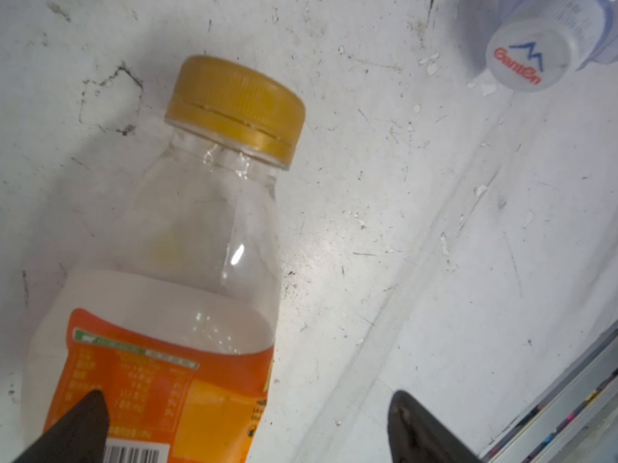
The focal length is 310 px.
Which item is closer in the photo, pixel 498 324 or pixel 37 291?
pixel 37 291

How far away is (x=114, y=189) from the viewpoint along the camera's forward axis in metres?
0.107

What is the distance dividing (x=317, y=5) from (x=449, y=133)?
8.6cm

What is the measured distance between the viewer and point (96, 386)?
0.257ft

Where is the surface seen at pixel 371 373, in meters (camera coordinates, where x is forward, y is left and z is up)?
(0.173, -0.031, -0.069)

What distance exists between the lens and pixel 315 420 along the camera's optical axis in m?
0.162

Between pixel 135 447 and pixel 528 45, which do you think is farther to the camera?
pixel 528 45

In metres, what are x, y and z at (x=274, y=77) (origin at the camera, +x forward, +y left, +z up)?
(0.127, 0.015, 0.059)

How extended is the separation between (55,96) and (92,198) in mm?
35

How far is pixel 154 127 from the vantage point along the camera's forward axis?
11.0 centimetres

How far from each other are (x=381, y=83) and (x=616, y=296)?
22.1 centimetres

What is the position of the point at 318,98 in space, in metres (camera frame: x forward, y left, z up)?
(0.137, -0.003, 0.053)

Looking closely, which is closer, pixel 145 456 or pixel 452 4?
pixel 145 456

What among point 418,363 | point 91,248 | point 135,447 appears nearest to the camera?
point 135,447

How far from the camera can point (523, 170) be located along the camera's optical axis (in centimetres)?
19.5

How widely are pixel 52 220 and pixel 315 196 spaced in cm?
10.5

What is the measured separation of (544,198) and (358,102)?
130 millimetres

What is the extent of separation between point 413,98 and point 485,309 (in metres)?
0.119

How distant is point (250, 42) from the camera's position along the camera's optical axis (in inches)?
4.77

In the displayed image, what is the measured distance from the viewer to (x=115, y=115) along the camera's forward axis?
104 millimetres

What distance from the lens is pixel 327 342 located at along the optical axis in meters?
0.158

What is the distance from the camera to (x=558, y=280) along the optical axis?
223 mm

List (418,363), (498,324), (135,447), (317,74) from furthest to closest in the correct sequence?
1. (498,324)
2. (418,363)
3. (317,74)
4. (135,447)
